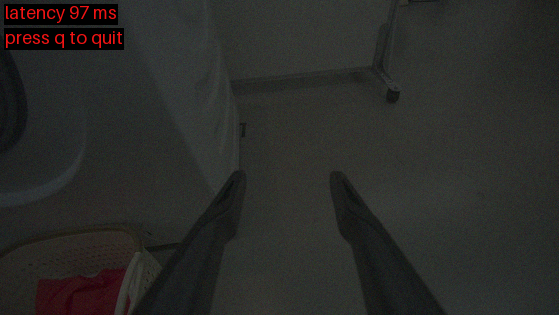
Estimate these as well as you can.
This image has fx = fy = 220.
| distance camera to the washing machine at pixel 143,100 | 192 millimetres |
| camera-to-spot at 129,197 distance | 278 millimetres |
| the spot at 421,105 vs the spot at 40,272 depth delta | 354 millimetres |
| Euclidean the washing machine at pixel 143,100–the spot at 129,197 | 153 millimetres |
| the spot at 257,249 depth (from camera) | 390 millimetres |
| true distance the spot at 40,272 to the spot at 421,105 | 973 millimetres |
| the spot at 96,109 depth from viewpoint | 191 millimetres |
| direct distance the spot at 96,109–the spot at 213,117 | 172 millimetres |
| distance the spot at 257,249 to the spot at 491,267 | 393 millimetres |
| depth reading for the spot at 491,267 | 334 millimetres |
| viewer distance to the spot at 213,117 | 352 millimetres |
